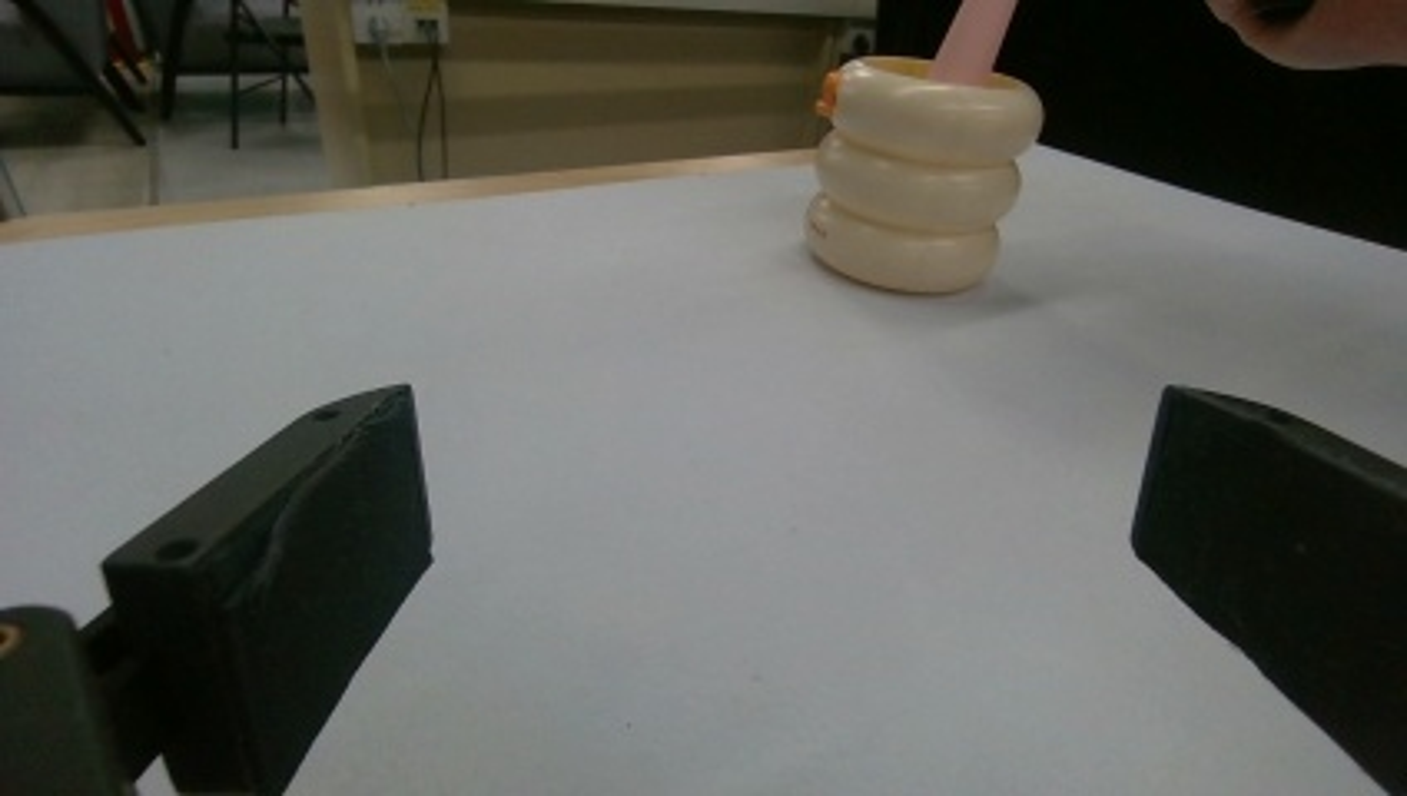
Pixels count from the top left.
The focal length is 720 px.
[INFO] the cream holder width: 4 in
